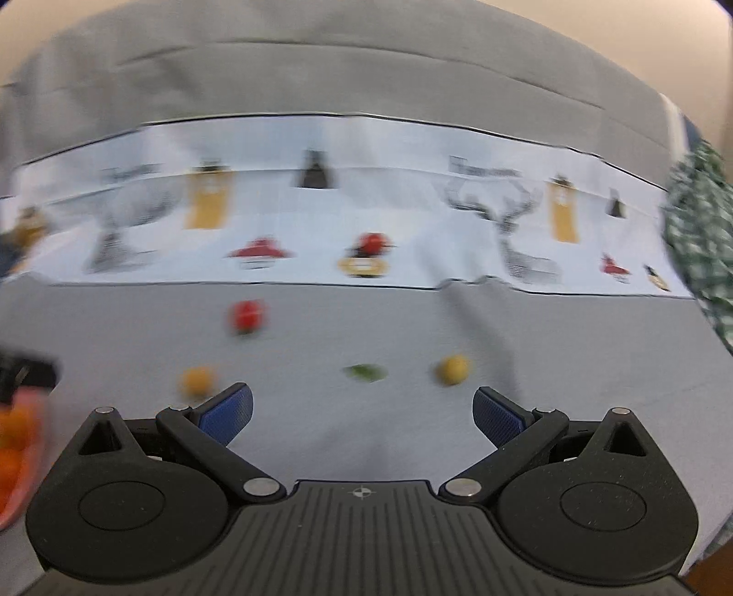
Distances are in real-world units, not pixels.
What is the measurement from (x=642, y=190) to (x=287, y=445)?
2.902 feet

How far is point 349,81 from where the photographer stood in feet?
1.524

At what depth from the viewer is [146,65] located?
14.39 inches

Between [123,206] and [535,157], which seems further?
[535,157]

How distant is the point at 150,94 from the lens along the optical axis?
39.2 cm

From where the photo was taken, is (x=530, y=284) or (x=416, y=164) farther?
(x=416, y=164)

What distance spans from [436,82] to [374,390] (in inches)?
19.83

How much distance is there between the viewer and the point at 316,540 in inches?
1.73

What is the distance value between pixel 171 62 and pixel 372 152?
1.225 ft

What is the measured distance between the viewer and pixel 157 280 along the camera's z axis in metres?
0.385

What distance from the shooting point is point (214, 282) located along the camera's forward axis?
1.286ft

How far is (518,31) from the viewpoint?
17.71 inches

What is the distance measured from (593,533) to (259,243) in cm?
47.7

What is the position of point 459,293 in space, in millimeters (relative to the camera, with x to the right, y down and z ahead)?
(114, -16, 397)

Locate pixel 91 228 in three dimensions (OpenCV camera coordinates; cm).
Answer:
(-47.5, -13.9, 45.1)

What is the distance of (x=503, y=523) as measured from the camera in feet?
0.149

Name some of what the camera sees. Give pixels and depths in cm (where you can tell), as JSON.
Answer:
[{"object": "tomato", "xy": [248, 316], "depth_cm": 32.6}, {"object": "plate", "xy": [28, 489]}]

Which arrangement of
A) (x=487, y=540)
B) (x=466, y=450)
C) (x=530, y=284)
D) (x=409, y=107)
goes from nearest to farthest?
(x=487, y=540), (x=466, y=450), (x=530, y=284), (x=409, y=107)
